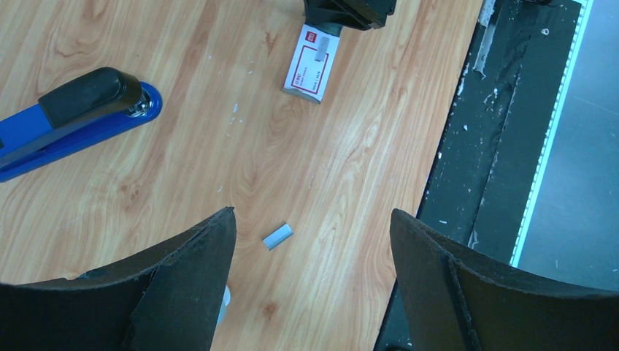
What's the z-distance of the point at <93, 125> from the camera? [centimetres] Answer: approximately 27.6 centimetres
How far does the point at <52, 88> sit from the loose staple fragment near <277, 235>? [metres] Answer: approximately 0.242 metres
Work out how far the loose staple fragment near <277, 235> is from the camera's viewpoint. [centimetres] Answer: approximately 30.8 centimetres
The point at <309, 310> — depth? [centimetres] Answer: approximately 31.2 centimetres
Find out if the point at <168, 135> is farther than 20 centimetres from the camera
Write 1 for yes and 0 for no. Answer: 1
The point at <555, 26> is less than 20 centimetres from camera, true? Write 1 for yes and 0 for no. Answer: 0
